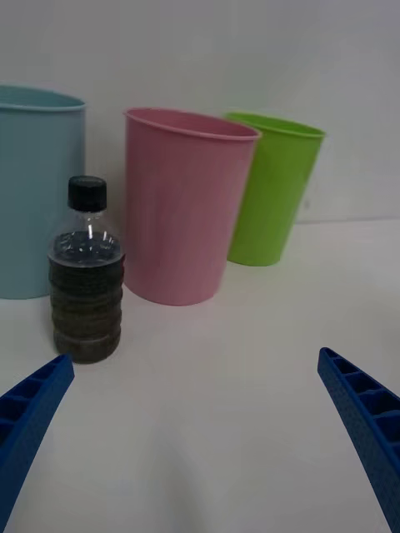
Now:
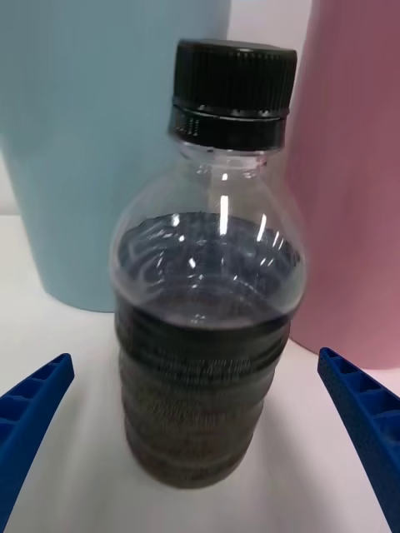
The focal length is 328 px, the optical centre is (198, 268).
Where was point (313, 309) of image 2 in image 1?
[150, 275]
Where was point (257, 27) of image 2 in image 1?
[104, 117]
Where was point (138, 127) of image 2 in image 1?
[43, 190]
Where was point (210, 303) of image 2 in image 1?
[88, 259]
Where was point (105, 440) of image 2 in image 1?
[44, 353]
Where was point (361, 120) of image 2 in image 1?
[148, 185]
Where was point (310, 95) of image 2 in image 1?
[128, 171]
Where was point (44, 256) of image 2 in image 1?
out of view
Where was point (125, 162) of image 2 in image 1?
[36, 208]
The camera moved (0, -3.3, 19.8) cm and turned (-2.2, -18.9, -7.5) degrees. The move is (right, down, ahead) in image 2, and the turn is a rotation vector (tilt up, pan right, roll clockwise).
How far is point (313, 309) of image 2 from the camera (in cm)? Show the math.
Same point in image 1: (150, 275)
Lens distortion: small
With the camera's turn undone = (150, 275) rotated by (2.2, 18.9, 7.5) degrees = (259, 263)
Disparity in x = 259 - 313 = -54 px
Pixels from centre = 259 - 198 = 61 px
Depth = (focal length * move right - pixels from centre * move ahead) / disparity = (328 * 0 - 61 * 19.8) / (-54) = (0 - 1207.8) / (-54) = -1207.8 / (-54) = 22.4 cm
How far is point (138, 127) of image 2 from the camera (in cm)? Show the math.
Same point in image 1: (43, 190)
Lens distortion: small
With the camera's turn undone = (43, 190) rotated by (2.2, 18.9, 7.5) degrees = (171, 172)
Disparity in y = 172 - 127 = 45 px
Pixels from centre = 172 - 268 = -96 px
Depth = (focal length * move down - pixels from centre * move ahead) / disparity = (328 * (-3.3) - (-96) * 19.8) / 45 = (-1082.4 - (-1900.8)) / 45 = 818.4 / 45 = 18.2 cm
